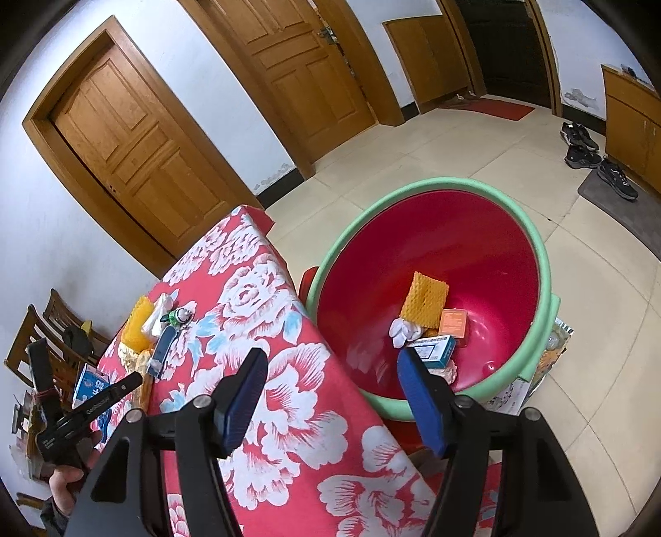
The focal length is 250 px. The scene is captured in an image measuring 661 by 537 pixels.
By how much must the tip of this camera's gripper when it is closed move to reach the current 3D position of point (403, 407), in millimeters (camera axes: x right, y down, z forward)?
(48, 46, 28)

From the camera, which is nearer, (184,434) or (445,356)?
(184,434)

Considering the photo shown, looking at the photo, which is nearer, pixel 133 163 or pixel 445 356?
pixel 445 356

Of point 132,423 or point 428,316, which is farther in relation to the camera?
point 428,316

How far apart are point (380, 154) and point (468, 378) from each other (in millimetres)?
1539

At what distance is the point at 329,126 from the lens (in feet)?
5.726

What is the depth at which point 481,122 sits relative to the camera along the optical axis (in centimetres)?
126.0

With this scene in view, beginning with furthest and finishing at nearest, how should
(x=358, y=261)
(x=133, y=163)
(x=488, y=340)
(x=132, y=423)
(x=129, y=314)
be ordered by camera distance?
1. (x=129, y=314)
2. (x=133, y=163)
3. (x=488, y=340)
4. (x=358, y=261)
5. (x=132, y=423)

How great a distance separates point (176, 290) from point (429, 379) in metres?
0.414

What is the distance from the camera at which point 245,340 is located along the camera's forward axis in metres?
0.221

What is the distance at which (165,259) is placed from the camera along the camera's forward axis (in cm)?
174.8

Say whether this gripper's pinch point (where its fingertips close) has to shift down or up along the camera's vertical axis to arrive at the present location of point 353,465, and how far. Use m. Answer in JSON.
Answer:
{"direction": "down", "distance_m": 0.065}

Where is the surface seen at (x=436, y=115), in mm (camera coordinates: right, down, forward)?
(838, -1369, 1557)

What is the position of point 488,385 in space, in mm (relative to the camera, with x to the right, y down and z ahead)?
(106, 66, 137)

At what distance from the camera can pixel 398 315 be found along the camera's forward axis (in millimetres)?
405

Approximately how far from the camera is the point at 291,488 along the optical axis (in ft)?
0.404

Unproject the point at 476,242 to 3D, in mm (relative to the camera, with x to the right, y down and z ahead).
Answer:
(181, -56, 277)

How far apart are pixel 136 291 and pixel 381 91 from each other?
250.8cm

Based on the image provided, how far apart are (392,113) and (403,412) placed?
214.3 cm

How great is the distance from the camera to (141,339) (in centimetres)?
28.3

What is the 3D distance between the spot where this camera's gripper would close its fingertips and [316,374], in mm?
46

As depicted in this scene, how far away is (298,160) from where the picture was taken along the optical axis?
5.291 feet

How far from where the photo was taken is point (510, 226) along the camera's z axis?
19.9 cm

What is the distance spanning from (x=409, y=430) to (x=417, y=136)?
1.798 meters

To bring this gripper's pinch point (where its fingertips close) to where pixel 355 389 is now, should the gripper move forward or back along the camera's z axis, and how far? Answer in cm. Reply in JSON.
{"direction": "forward", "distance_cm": 2.1}

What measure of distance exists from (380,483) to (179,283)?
41.4 centimetres

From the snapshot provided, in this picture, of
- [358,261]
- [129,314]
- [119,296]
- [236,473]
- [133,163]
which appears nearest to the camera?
[236,473]
